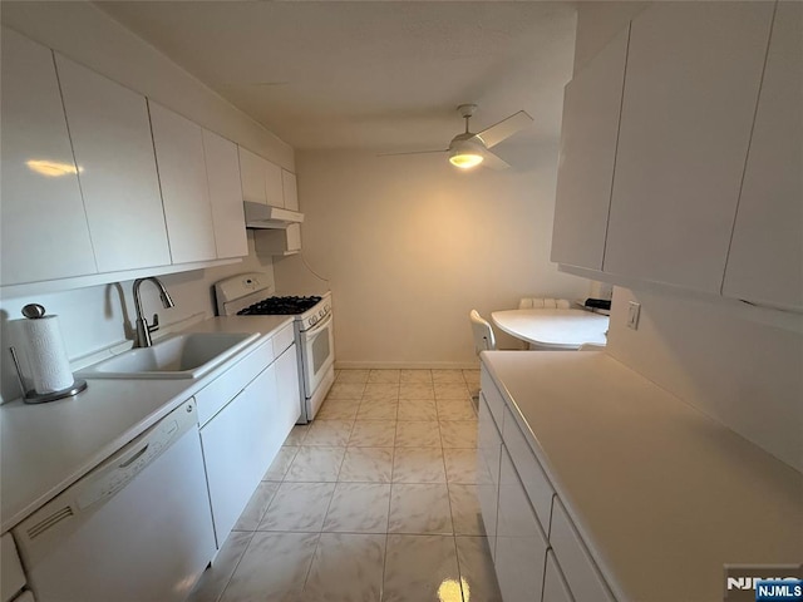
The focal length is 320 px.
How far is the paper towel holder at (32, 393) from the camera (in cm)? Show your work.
Edge pixels: (8, 350), (87, 386)
Actual size ≈ 32.5 cm
Size in the image = √((87 - 8)² + (386 - 350)²) = 87 px
Distance from the camera = focal length × actual size / size in the image = 320 × 32.5 / 87 = 119.5 cm
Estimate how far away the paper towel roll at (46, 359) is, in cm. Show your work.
Edge pixels: (39, 317), (55, 393)
Actual size ≈ 28.2 cm
Size in the image = √((55 - 39)² + (393 - 317)²) = 78 px
Distance from the camera = focal length × actual size / size in the image = 320 × 28.2 / 78 = 115.7 cm
